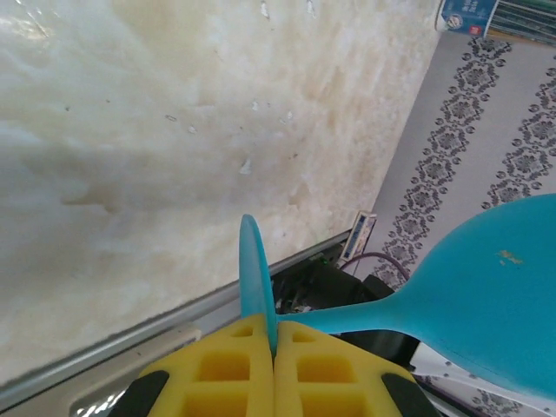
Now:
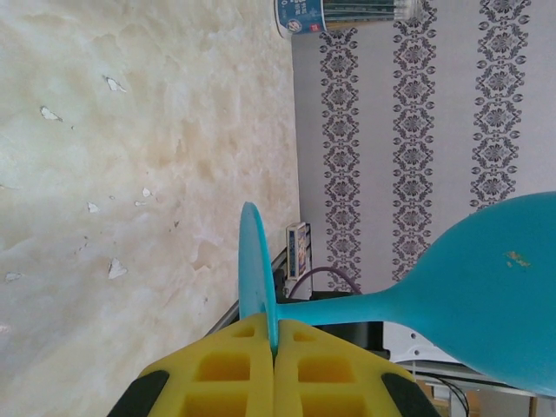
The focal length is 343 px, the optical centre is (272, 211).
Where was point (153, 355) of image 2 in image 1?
[235, 256]
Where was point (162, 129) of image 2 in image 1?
[322, 65]
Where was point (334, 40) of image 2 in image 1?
[481, 51]
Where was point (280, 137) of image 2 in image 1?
[392, 124]
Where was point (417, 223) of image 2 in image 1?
hidden
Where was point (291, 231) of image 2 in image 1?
[362, 216]
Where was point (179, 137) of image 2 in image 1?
[329, 80]
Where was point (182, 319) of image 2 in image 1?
[263, 239]
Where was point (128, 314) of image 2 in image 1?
[236, 210]
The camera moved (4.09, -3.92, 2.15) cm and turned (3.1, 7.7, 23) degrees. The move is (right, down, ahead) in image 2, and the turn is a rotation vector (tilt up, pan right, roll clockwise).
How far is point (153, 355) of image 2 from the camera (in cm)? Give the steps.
In image 1: (235, 256)
Lens distortion: small
Corrected for the turn = (235, 256) rotated by (-3.1, -7.7, -23) degrees = (213, 296)
Parallax in x = 213 − 153 = 60 px
Pixels from centre = 213 − 272 = -59 px
Depth = (focal length × move right − pixels from centre × move ahead) / parallax = (343 × 4.09 − (-59) × 2.15) / 60 = (1402.87 − (-126.85)) / 60 = 1529.72 / 60 = 25.5 cm
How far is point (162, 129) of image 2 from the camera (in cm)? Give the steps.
In image 1: (322, 65)
Lens distortion: small
Corrected for the turn = (322, 65) rotated by (-3.1, -7.7, -23) degrees = (220, 87)
Parallax in x = 220 − 162 = 58 px
Pixels from centre = 220 − 272 = -52 px
Depth = (focal length × move right − pixels from centre × move ahead) / parallax = (343 × 4.09 − (-52) × 2.15) / 58 = (1402.87 − (-111.8)) / 58 = 1514.67 / 58 = 26.1 cm
